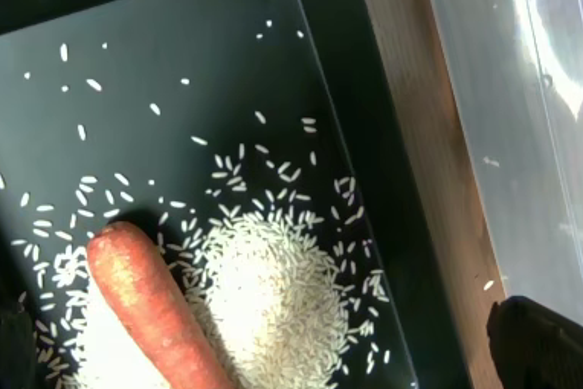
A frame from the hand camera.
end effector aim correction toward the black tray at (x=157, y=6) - 4 cm to the left, then 3 cm up
